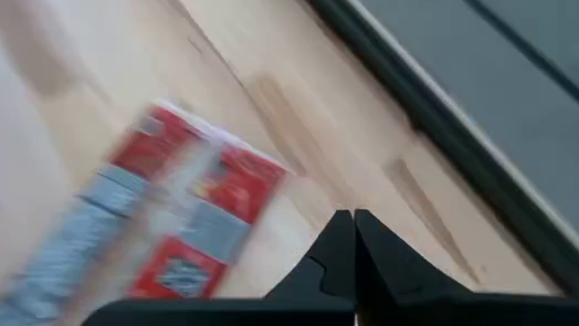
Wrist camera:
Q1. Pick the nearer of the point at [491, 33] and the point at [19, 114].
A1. The point at [19, 114].

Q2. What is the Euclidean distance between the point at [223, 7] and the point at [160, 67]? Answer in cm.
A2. 8.1 cm.

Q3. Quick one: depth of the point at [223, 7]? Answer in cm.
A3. 31.3 cm.

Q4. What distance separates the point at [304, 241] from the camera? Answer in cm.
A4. 23.6 cm.

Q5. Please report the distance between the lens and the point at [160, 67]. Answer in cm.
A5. 28.1 cm.

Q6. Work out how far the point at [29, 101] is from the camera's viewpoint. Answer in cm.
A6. 25.9 cm.

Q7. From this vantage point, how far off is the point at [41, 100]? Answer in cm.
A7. 26.1 cm.

